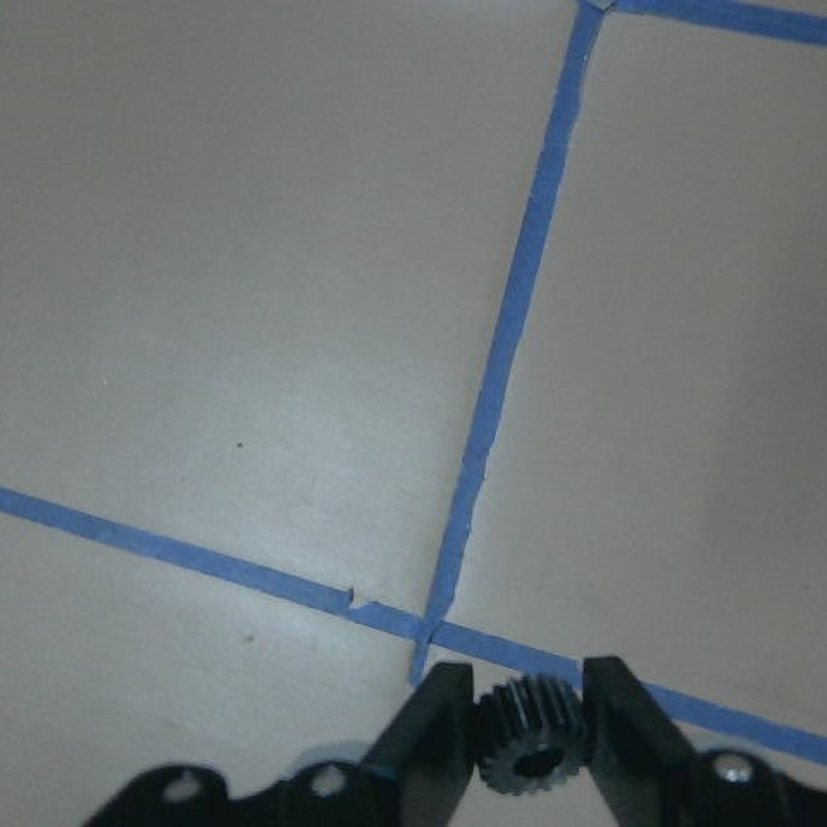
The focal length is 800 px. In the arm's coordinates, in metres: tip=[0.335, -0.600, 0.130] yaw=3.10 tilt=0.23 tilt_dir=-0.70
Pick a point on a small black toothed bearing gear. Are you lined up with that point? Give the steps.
Small black toothed bearing gear: at (526, 738)
Spot straight below the gripper: (566, 578)
Offset right in the image ≈ 0.004 m
Offset up in the image ≈ 0.004 m
Image right, in the arm's axes = (cos(yaw), sin(yaw)) = (cos(3.10), sin(3.10)) = (-0.999, 0.042)
Image up, in the arm's axes = (-sin(yaw), cos(yaw)) = (-0.042, -0.999)
Move = offset right * image right + offset up * image up = 0.004 * (-0.999, 0.042) + 0.004 * (-0.042, -0.999) = (-0.004, -0.004) m
Target = tip + move = (0.335, -0.600) + (-0.004, -0.004) = (0.331, -0.604) m
Length of the move = sqrt((-0.004)^2 + (-0.004)^2) = 0.006 m
Lined up (within 0.02 m)? 0.006 < 0.02, so yes
